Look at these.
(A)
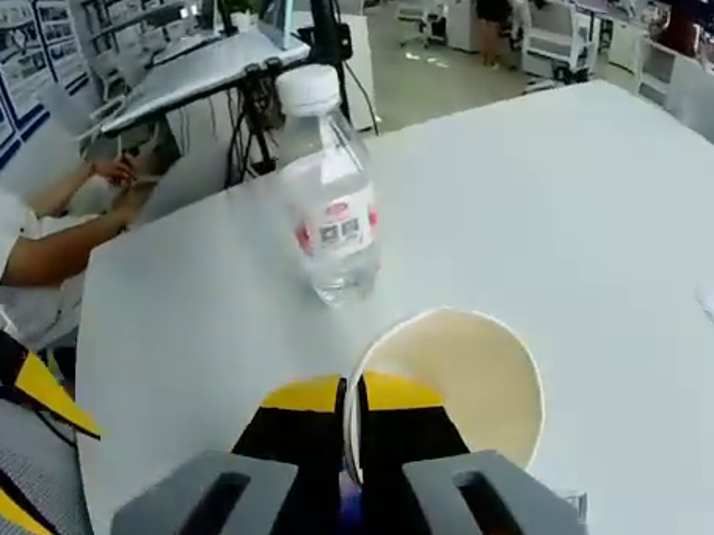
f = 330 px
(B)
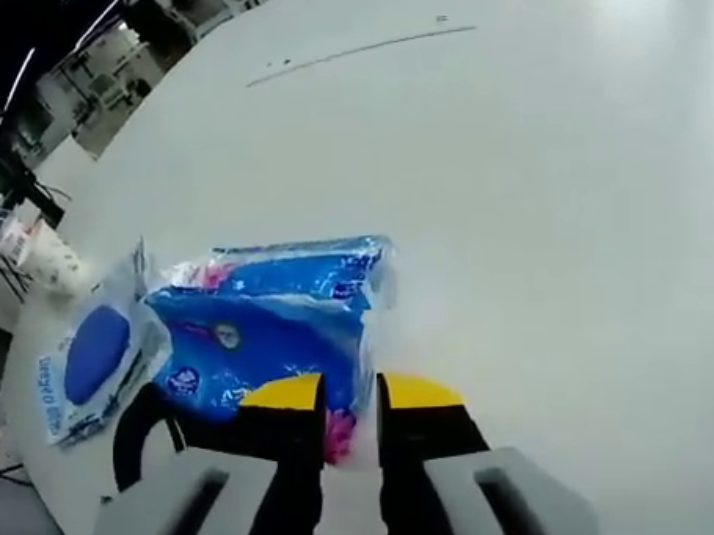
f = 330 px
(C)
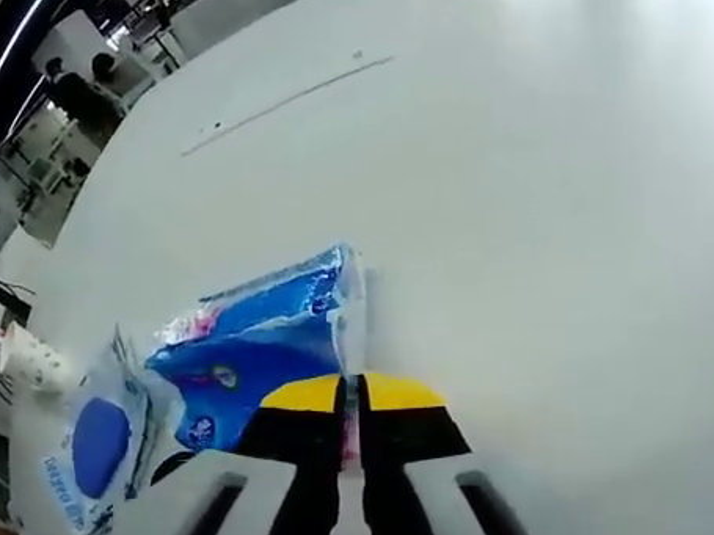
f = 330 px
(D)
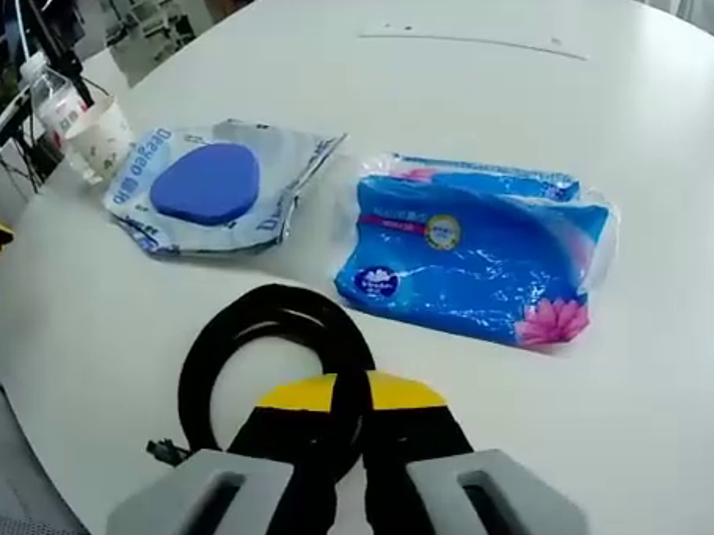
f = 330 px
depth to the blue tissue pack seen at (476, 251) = 16.3 cm
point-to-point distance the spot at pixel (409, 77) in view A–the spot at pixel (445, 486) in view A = 327.6 cm
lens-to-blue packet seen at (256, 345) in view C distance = 13.4 cm
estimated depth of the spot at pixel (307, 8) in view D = 49.3 cm
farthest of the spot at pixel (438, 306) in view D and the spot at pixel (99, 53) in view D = the spot at pixel (99, 53) in view D
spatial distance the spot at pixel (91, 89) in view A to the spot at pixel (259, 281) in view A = 454.3 cm
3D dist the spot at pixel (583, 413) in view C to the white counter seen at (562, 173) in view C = 14.2 cm
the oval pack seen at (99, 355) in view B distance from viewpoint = 20.0 cm
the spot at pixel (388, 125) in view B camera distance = 21.8 cm
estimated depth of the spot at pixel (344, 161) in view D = 22.5 cm
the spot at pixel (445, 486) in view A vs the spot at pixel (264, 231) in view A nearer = the spot at pixel (445, 486) in view A
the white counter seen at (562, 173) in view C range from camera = 17.5 cm
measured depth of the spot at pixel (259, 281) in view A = 28.9 cm
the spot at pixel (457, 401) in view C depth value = 14.5 cm
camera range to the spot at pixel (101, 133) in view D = 21.2 cm
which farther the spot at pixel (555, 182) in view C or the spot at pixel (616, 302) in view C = the spot at pixel (555, 182) in view C
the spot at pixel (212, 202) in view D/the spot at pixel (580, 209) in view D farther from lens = the spot at pixel (212, 202) in view D
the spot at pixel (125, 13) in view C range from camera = 206.6 cm
